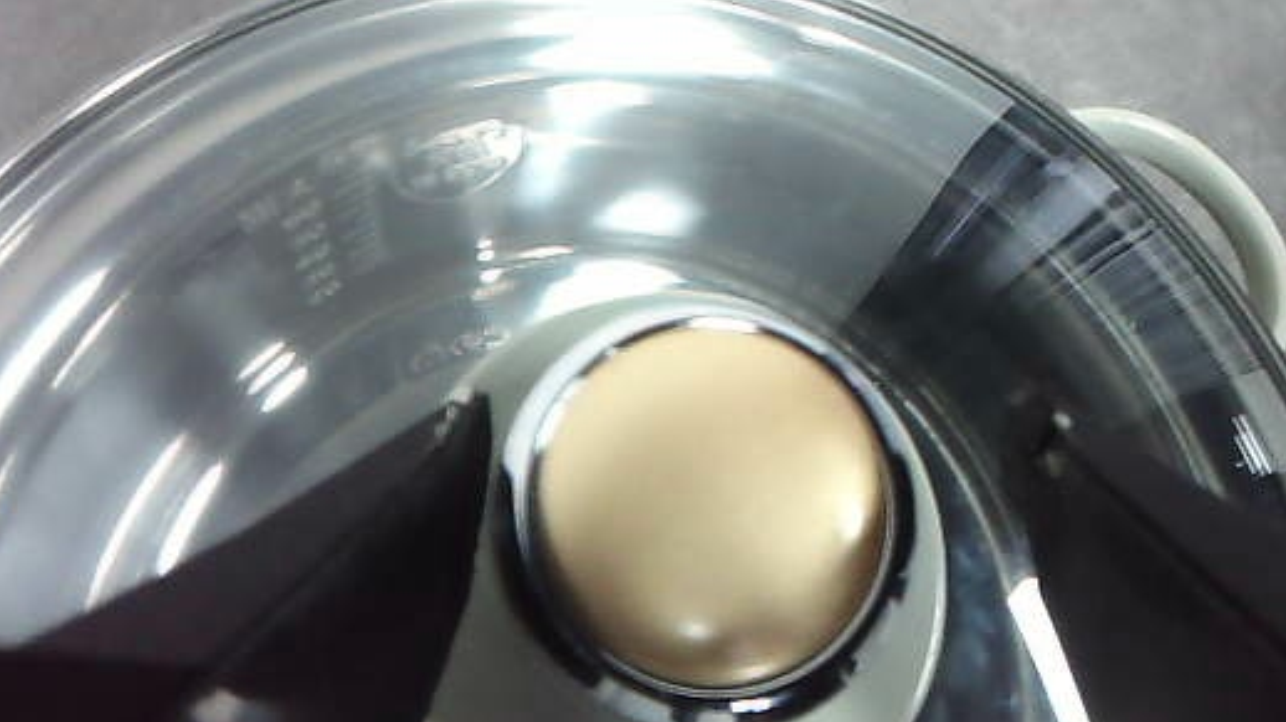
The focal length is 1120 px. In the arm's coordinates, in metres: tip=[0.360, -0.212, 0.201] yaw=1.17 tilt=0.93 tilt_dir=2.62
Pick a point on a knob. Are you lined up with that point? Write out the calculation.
Knob: pixel (711, 507)
Going straight down, the gripper lands at: (750, 425)
Offset right in the image ≈ -0.006 m
Offset up in the image ≈ -0.012 m
Image right, in the arm's axes = (cos(yaw), sin(yaw)) = (cos(1.17), sin(1.17)) = (0.390, 0.921)
Image up, in the arm's axes = (-sin(yaw), cos(yaw)) = (-0.921, 0.390)
Move = offset right × image right + offset up × image up = -0.006 × (0.390, 0.921) + (-0.012) × (-0.921, 0.390) = (0.009, -0.010) m
New position = tip + move = (0.360, -0.212) + (0.009, -0.010) = (0.369, -0.222) m
Distance to move = √(0.009² + (-0.010)²) = 0.013 m
Lined up (within 0.02 m)? 0.013 < 0.02, so yes
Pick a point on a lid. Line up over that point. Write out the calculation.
Lid: pixel (435, 199)
Going straight down, the gripper lands at: (750, 425)
Offset right in the image ≈ -0.052 m
Offset up in the image ≈ 0.070 m
Image right, in the arm's axes = (cos(yaw), sin(yaw)) = (cos(1.17), sin(1.17)) = (0.390, 0.921)
Image up, in the arm's axes = (-sin(yaw), cos(yaw)) = (-0.921, 0.390)
Move = offset right × image right + offset up × image up = -0.052 × (0.390, 0.921) + 0.070 × (-0.921, 0.390) = (-0.085, -0.021) m
New position = tip + move = (0.360, -0.212) + (-0.085, -0.021) = (0.275, -0.233) m
Distance to move = √((-0.085)² + (-0.021)²) = 0.088 m
Lined up to begin with (within 0.02 m)? 0.088 ≥ 0.02, so no
